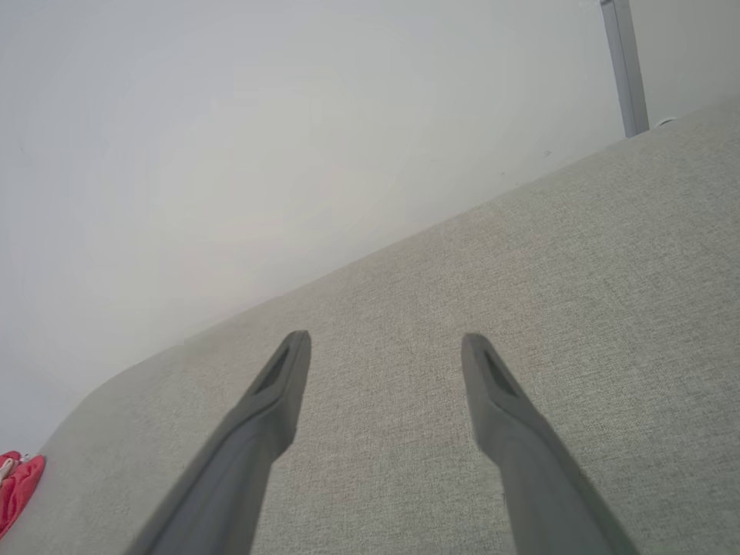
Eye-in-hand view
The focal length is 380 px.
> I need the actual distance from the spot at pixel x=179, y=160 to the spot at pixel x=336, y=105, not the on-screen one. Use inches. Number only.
9.2
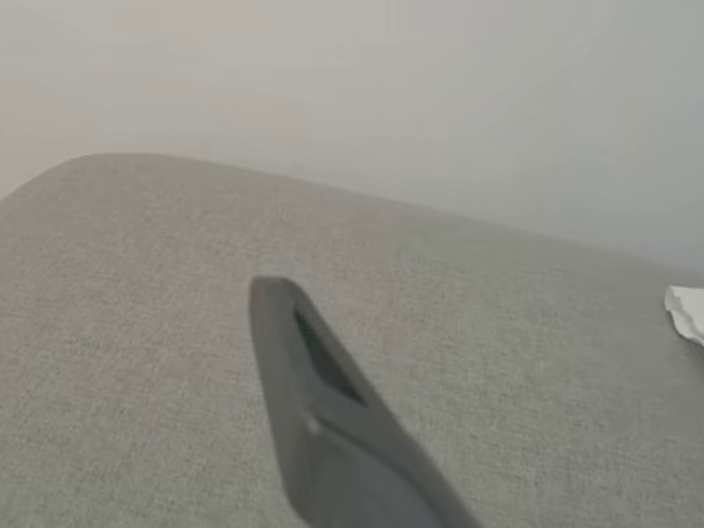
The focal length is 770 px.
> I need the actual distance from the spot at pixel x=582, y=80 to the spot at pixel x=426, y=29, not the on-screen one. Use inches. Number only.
4.5
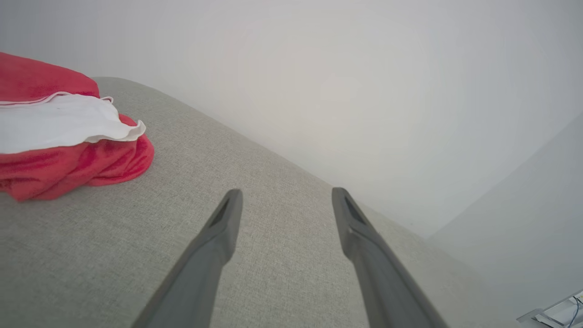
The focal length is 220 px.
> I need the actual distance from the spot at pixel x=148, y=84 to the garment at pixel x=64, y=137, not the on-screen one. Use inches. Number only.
16.4
